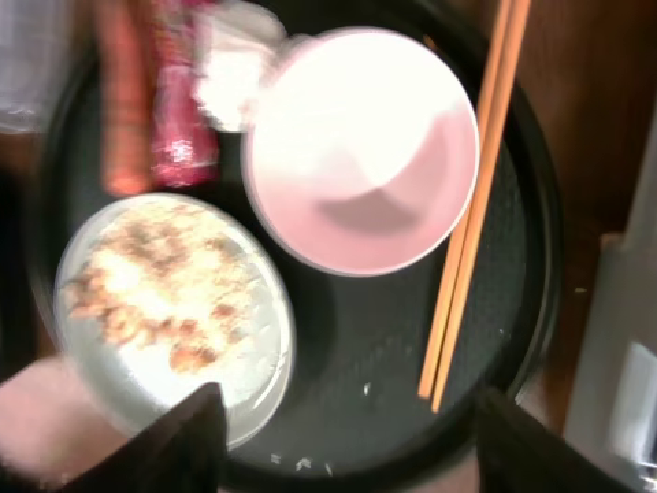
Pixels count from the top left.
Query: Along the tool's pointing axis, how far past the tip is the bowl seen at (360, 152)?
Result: ~19.7 cm
